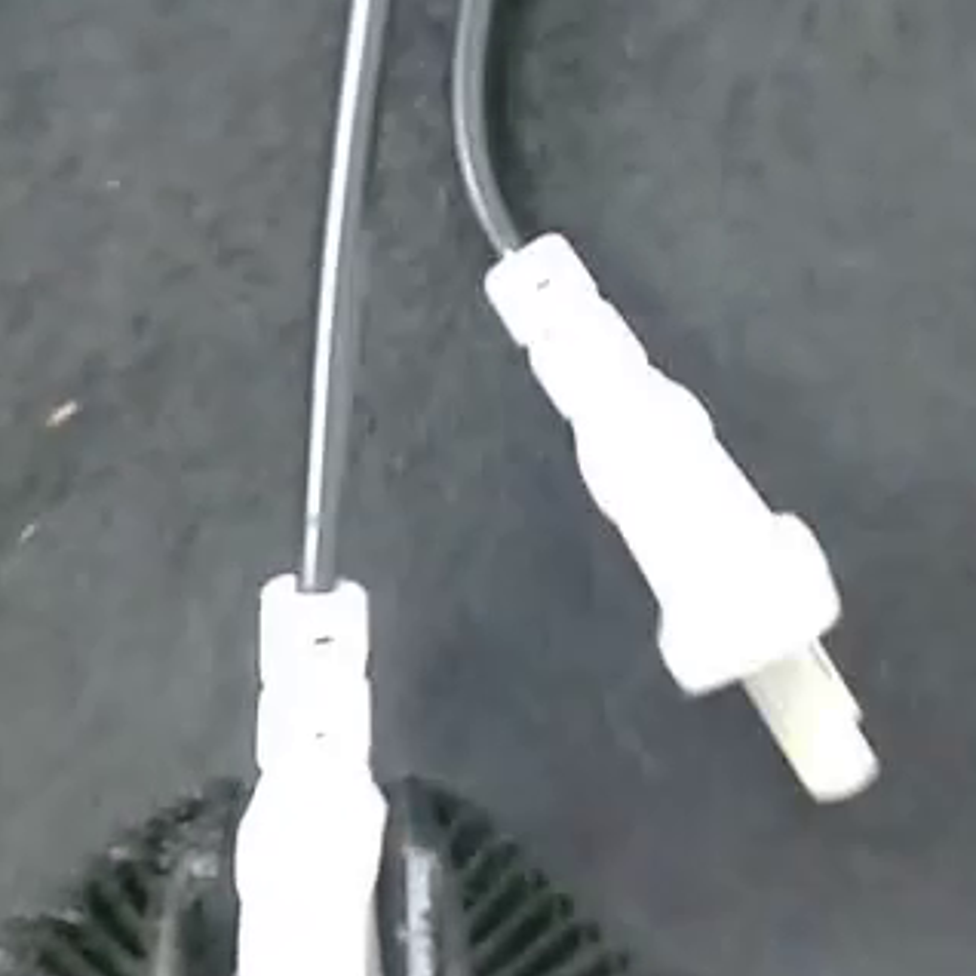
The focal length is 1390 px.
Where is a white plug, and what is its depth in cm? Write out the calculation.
Pixel: (738, 569)
Edges: (570, 244), (836, 800)
Apparent size = √((836 - 570)² + (800 - 244)²) = 616 px
True size ≈ 5.4 cm
Distance = focal length · true size / apparent size = 1390 · 5.4 / 616 = 12.2 cm
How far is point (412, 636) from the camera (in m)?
0.14
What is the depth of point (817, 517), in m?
0.13
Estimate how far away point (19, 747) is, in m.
0.14
